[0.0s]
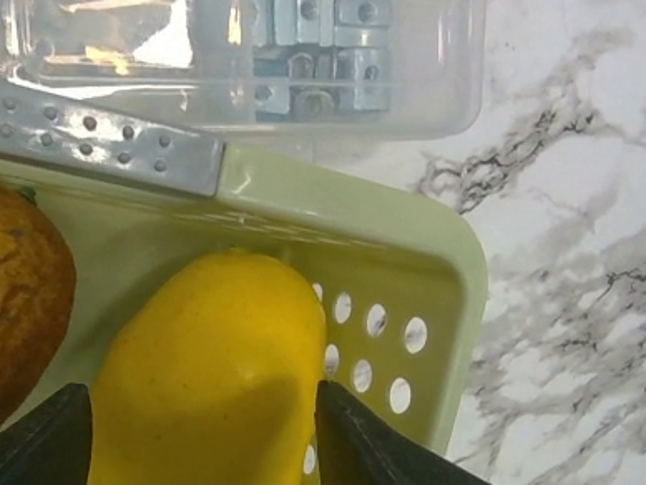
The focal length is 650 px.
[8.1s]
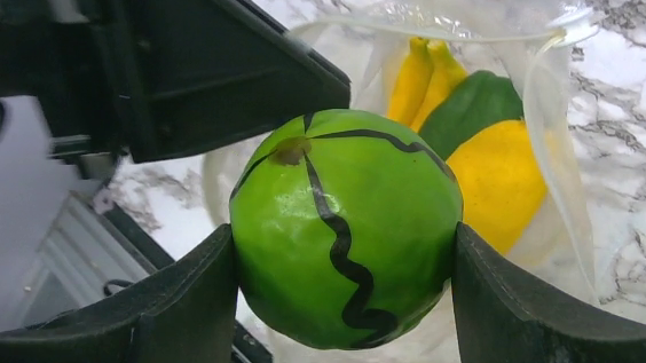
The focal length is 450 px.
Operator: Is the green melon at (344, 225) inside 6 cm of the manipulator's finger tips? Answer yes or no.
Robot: yes
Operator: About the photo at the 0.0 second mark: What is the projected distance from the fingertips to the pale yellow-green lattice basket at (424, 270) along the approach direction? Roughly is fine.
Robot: 2 cm
